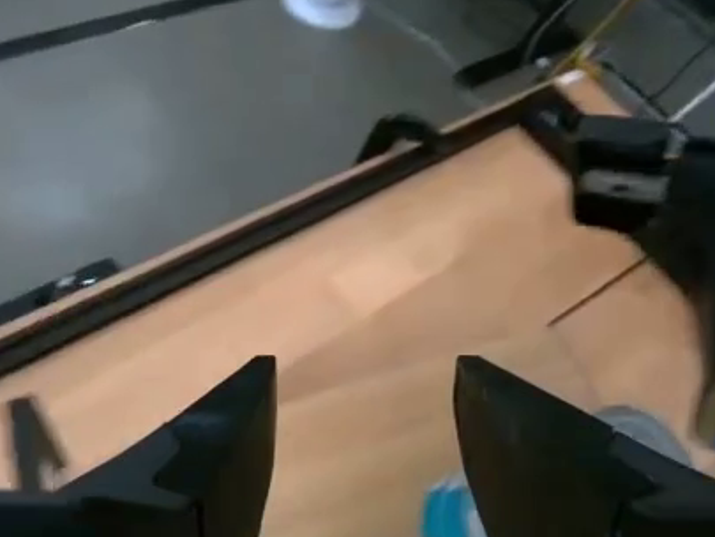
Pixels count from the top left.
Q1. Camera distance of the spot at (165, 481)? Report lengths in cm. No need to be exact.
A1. 6 centimetres.

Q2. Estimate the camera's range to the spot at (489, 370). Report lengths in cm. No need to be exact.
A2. 10 centimetres.

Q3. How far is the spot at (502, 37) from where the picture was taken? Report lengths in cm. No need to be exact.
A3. 224 centimetres.

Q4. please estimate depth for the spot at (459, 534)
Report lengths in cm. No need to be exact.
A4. 35 centimetres.

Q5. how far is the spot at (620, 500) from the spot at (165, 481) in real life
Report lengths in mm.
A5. 46 millimetres.

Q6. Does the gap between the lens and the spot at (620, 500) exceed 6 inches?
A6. Nope.

